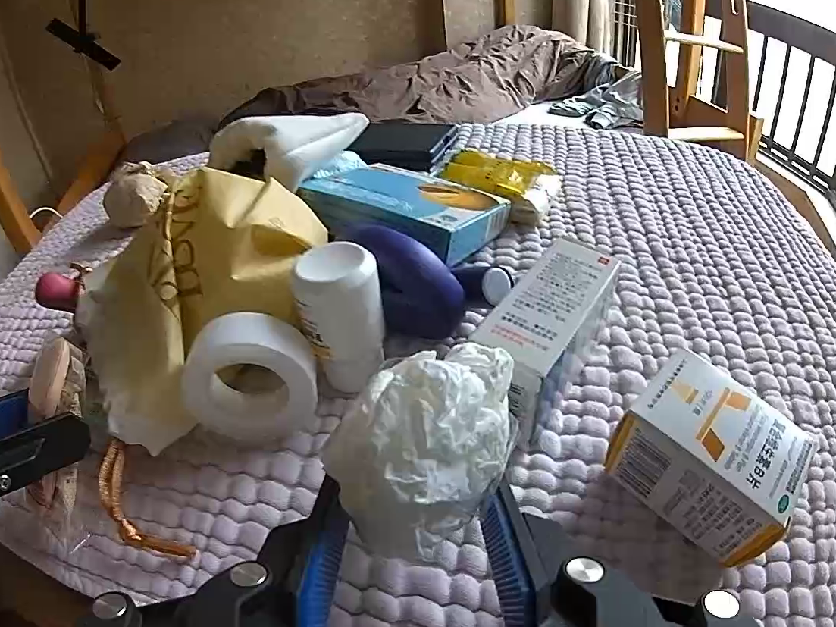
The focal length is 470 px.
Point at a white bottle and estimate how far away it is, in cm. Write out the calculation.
Pixel: (341, 312)
Opposite edges: (301, 324), (383, 312)
Apparent size = √((383 − 301)² + (324 − 312)²) = 83 px
Real size ≈ 2.9 cm
Distance = focal length × real size / apparent size = 470 × 2.9 / 83 = 16.4 cm
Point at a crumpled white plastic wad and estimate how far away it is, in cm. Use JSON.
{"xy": [432, 449], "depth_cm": 9.1}
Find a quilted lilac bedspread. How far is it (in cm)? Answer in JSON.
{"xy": [781, 289], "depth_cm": 19.9}
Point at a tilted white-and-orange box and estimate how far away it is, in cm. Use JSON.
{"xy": [712, 456], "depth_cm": 10.9}
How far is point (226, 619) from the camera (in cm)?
6.3
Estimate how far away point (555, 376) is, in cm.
14.1
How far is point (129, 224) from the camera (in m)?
0.310
